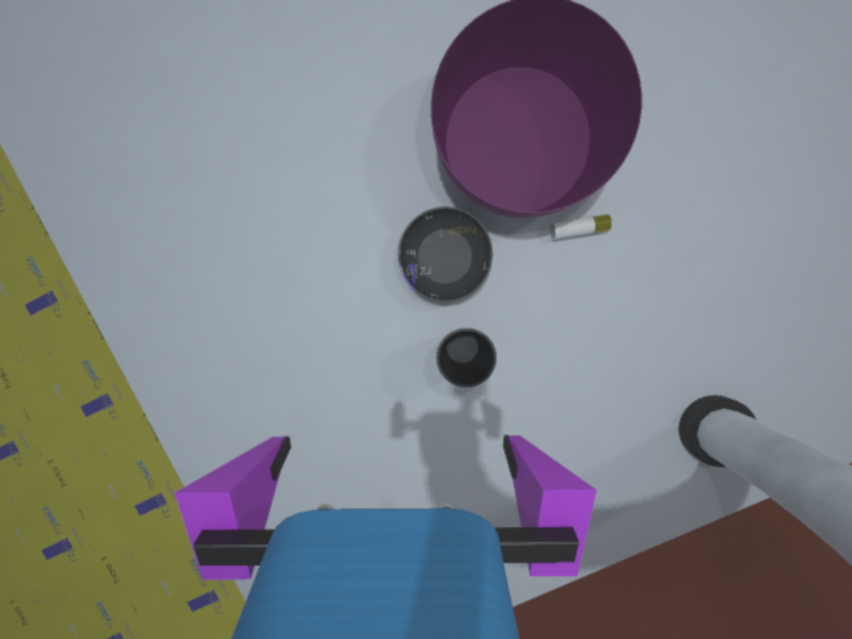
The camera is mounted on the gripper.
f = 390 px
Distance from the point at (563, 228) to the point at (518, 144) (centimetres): 12.2 centimeters
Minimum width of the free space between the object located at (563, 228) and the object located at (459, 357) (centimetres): 15.5 centimeters
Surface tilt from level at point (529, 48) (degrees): 75°
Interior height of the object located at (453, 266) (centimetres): 2.4 centimeters
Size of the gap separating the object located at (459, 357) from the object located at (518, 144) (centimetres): 13.1 centimeters
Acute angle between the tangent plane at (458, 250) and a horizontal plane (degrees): 0°
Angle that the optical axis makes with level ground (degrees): 85°
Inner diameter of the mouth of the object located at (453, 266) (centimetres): 11.2 centimeters
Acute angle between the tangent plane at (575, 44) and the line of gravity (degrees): 9°
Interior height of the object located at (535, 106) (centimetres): 9.3 centimeters
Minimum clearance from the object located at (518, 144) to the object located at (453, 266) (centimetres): 1.2 centimeters
